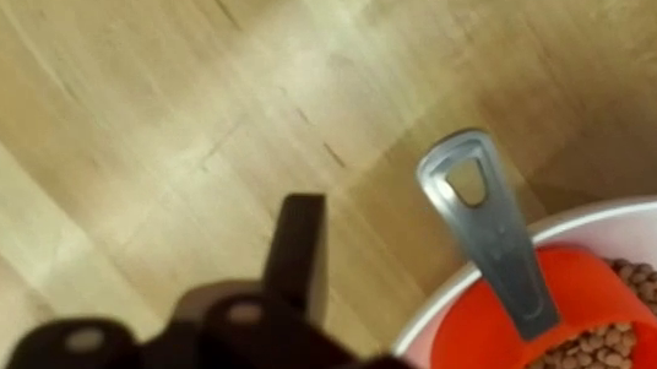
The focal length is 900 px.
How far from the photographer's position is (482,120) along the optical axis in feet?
0.977

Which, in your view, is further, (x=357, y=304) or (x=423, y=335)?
(x=357, y=304)

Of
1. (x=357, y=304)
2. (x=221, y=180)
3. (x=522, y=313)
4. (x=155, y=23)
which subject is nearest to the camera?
(x=522, y=313)

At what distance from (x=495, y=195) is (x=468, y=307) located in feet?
0.159

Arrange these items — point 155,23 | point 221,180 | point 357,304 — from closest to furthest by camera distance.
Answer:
point 155,23 → point 221,180 → point 357,304

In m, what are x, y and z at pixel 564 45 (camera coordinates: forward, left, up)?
(0.289, -0.078, 0.046)

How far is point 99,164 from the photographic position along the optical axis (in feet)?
0.979

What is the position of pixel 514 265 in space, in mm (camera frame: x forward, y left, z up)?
(232, -48, -21)

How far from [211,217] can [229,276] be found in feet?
0.075

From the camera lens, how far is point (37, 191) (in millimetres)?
301

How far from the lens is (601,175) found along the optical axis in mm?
308

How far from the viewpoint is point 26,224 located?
30.5 cm

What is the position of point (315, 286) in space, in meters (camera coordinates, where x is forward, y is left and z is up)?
(0.135, 0.002, -0.015)

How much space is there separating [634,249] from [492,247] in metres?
0.089

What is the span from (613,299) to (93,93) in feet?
0.567

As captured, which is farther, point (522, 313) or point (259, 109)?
point (259, 109)

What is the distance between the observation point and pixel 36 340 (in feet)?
0.363

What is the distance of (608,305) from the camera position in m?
0.263

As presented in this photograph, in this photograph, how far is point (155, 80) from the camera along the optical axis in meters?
0.288

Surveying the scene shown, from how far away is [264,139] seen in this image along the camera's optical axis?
0.976 feet

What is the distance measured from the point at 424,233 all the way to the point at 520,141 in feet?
0.152

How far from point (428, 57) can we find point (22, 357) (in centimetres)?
20.2

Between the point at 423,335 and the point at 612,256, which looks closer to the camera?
the point at 423,335
